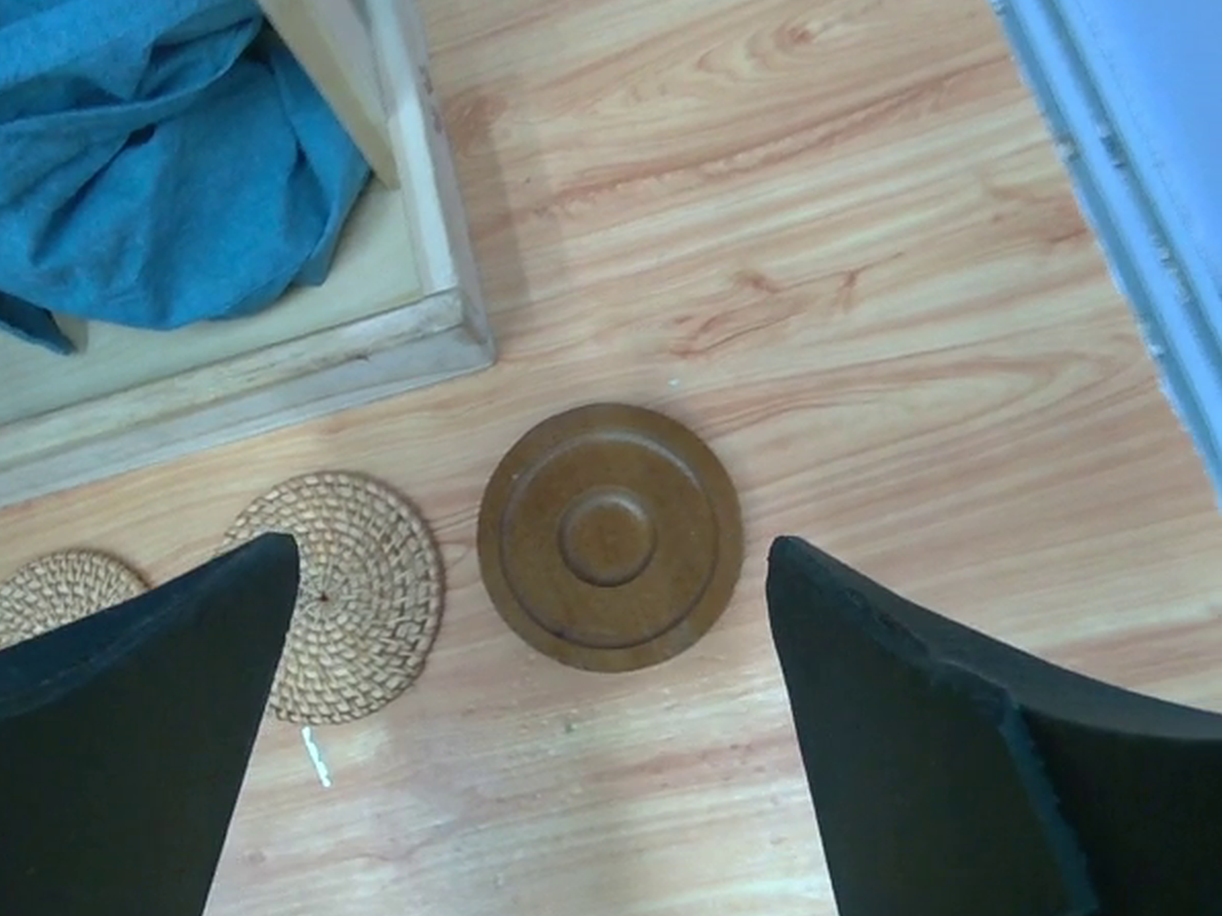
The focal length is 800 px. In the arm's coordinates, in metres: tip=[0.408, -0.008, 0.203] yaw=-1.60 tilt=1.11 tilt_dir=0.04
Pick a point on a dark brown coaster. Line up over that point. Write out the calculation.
Dark brown coaster: at (613, 520)
Where the gripper would land: (606, 606)
Gap right in the image ≈ 0.003 m
Gap up in the image ≈ 0.035 m
Image right, in the arm's axes = (cos(yaw), sin(yaw)) = (cos(-1.60), sin(-1.60)) = (-0.029, -1.000)
Image up, in the arm's axes = (-sin(yaw), cos(yaw)) = (1.000, -0.029)
Move = gap right × image right + gap up × image up = 0.003 × (-0.029, -1.000) + 0.035 × (1.000, -0.029) = (0.035, -0.004) m
Target = tip + move = (0.408, -0.008) + (0.035, -0.004) = (0.443, -0.012) m
Distance to move = √(0.035² + (-0.004)²) = 0.035 m
Lined up to begin with (within 0.02 m)? 0.035 ≥ 0.02, so no
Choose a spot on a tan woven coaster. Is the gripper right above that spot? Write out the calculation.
Tan woven coaster: at (366, 621)
Where the gripper would land: (606, 606)
Gap right in the image ≈ -0.102 m
Gap up in the image ≈ -0.005 m
Image right, in the arm's axes = (cos(yaw), sin(yaw)) = (cos(-1.60), sin(-1.60)) = (-0.029, -1.000)
Image up, in the arm's axes = (-sin(yaw), cos(yaw)) = (1.000, -0.029)
Move = gap right × image right + gap up × image up = -0.102 × (-0.029, -1.000) + (-0.005) × (1.000, -0.029) = (-0.002, 0.102) m
Target = tip + move = (0.408, -0.008) + (-0.002, 0.102) = (0.406, 0.094) m
Distance to move = √((-0.002)² + 0.102²) = 0.102 m
Lined up (within 0.02 m)? 0.102 ≥ 0.02, so no
